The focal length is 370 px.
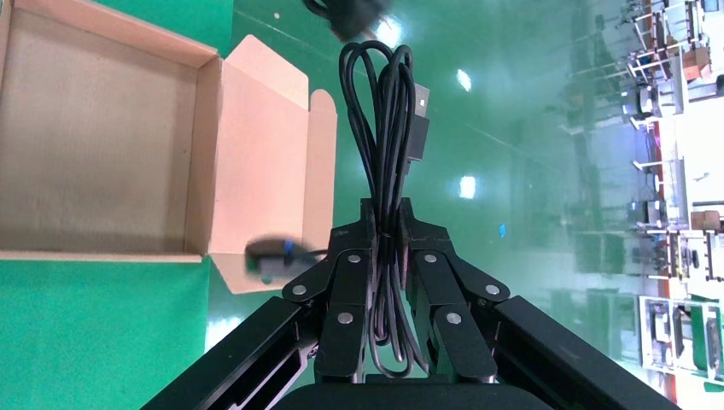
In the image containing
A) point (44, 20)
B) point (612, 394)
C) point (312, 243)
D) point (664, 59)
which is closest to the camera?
point (612, 394)

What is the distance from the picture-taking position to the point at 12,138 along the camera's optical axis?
31.9cm

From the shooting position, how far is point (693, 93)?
374.1cm

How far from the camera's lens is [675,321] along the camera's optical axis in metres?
3.506

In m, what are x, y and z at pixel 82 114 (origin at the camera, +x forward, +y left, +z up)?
(0.354, 0.271, 0.091)

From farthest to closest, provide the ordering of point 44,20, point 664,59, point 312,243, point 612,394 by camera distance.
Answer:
point 664,59
point 312,243
point 44,20
point 612,394

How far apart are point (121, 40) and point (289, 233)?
0.277 metres

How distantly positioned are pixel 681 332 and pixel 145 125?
4641mm

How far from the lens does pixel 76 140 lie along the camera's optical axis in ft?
1.146

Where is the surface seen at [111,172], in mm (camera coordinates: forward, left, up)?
(365, 250, 36)

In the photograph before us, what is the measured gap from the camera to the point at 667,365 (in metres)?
3.498

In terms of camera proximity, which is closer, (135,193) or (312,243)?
(135,193)

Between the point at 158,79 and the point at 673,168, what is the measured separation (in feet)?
15.977

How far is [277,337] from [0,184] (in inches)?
14.41

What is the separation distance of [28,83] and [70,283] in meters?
0.183

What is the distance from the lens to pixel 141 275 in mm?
377

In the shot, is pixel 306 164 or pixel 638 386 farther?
pixel 306 164

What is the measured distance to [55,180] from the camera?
1.101 ft

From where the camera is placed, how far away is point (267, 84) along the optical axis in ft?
1.553

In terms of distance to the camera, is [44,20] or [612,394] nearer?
[612,394]

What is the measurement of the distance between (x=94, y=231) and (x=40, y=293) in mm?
66

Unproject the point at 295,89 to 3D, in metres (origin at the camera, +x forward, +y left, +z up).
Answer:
(0.501, 0.092, 0.162)

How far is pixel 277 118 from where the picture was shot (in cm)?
49.0
